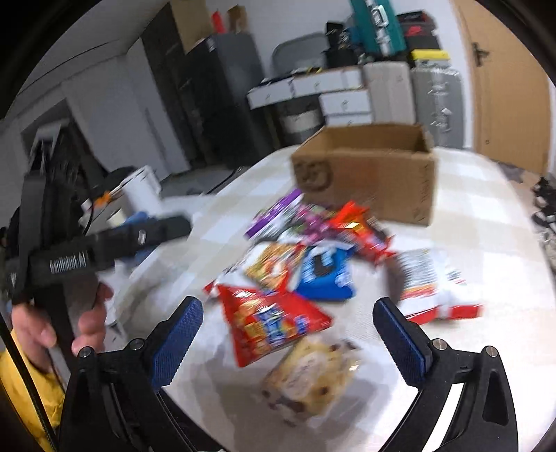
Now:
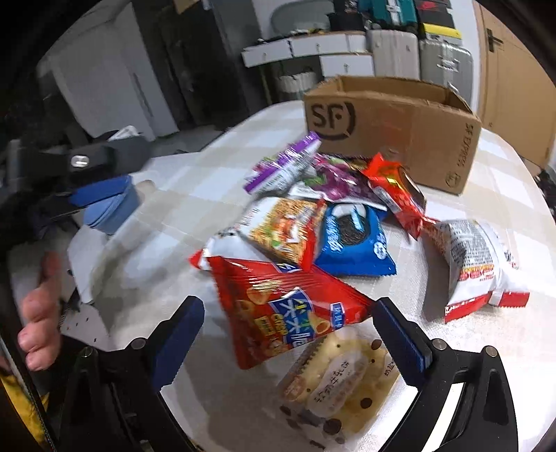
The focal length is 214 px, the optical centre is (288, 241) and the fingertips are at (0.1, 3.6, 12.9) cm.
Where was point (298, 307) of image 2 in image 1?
[274, 317]
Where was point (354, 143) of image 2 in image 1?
[331, 193]
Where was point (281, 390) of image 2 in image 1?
[264, 379]
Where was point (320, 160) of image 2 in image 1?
[302, 211]
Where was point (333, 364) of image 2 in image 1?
[302, 361]
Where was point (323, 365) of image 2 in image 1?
[295, 362]
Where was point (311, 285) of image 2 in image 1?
[284, 302]
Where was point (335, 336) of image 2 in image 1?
[304, 341]
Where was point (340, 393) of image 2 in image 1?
[305, 381]
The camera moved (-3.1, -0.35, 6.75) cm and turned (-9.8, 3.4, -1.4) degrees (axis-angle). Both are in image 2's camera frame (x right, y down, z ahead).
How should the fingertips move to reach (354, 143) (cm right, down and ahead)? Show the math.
Match in image 1: (331, 193)
Lens distortion: too large to triangulate
Depth by eye ≈ 24.4 cm
Right of the camera ≈ 8.4 cm
Down from the camera ≈ -12.5 cm
From the fingertips = (right, down, depth) - fingertips = (8.4, -12.5, 24.4) - (0.1, 3.6, 12.9) = (8.3, -16.1, 11.5) cm
Is that point where the fingertips would close? no
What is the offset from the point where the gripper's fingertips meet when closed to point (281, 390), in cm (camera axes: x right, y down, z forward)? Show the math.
Match in image 1: (264, 379)
Lens distortion: large, but it mostly cancels out here
With the camera's turn undone = (264, 379) rotated by (9.8, -3.4, 1.4) degrees = (251, 332)
Parallax in y = 332 - 390 = -58 px
Pixels from centre = 332 - 241 = 91 px
Depth = (focal length · move down - pixels from centre · move ahead) / parallax = (214 · (-0.35) - 91 · 6.75) / (-58) = (-74.9 - 614.25) / (-58) = -689.15 / (-58) = 11.9 cm
Right of the camera ≈ -0.4 cm
Down from the camera ≈ 10.1 cm
From the fingertips = (right, down, depth) - fingertips = (-0.4, 10.1, 11.9) - (0.1, 3.6, 12.9) = (-0.5, 6.5, -1.0) cm
Is that point where the fingertips would close? no
